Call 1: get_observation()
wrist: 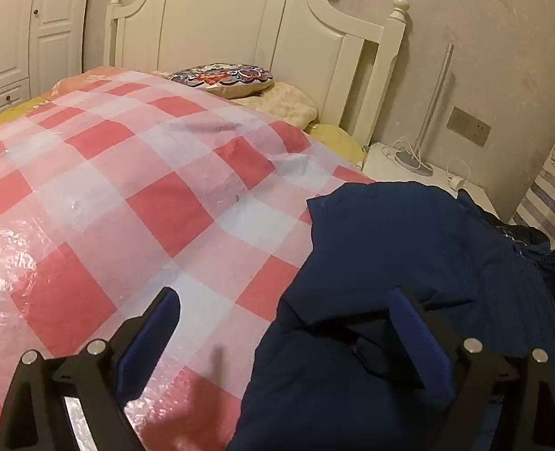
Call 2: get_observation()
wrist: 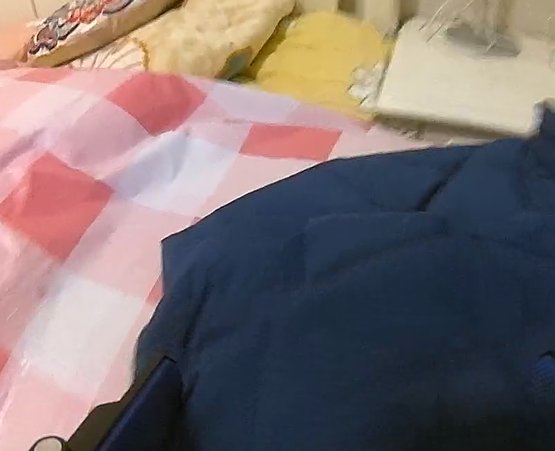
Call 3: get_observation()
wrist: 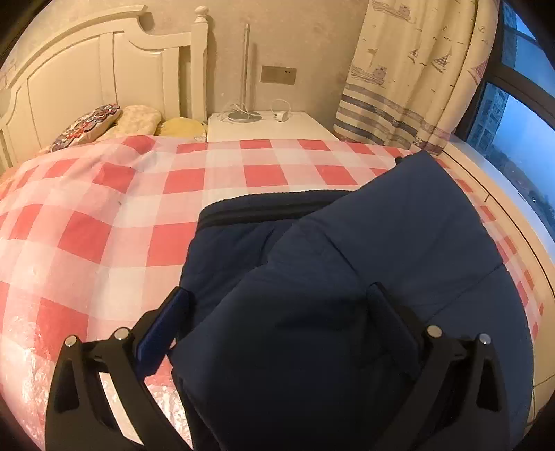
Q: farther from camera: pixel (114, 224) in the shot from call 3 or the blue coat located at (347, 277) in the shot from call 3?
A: pixel (114, 224) in the shot from call 3
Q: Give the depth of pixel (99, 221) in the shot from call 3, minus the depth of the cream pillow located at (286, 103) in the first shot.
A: -62.9 centimeters
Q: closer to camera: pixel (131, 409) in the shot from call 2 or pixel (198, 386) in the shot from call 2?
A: pixel (131, 409) in the shot from call 2
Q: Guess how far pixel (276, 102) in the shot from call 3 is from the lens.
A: ~97.3 centimeters
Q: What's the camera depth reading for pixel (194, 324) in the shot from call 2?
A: ~14.1 centimeters
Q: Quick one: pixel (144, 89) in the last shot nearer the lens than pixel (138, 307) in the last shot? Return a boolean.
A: false
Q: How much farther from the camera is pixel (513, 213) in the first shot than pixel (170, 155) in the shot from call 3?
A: 54.8 centimeters
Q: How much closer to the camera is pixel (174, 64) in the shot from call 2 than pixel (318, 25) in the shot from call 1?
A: 19.6 centimeters
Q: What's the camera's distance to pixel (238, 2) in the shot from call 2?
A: ~71.5 centimeters
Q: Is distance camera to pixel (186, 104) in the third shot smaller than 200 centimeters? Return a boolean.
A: true
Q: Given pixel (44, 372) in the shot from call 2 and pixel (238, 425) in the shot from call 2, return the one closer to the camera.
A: pixel (238, 425) in the shot from call 2
